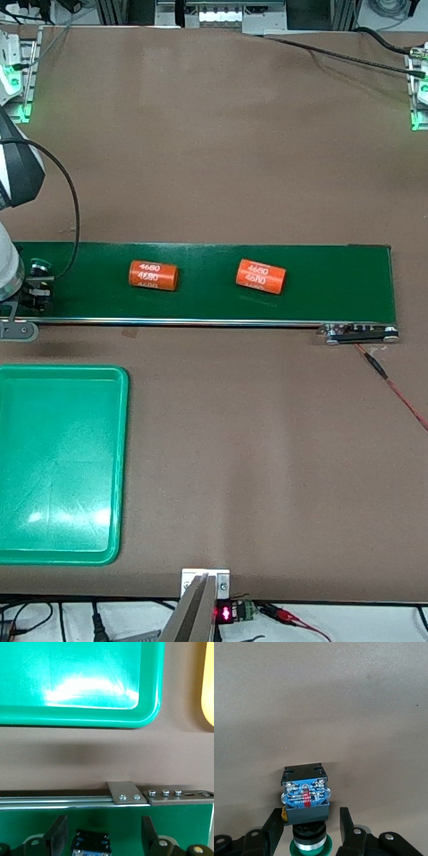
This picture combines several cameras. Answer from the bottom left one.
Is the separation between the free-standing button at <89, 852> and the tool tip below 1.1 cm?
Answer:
No
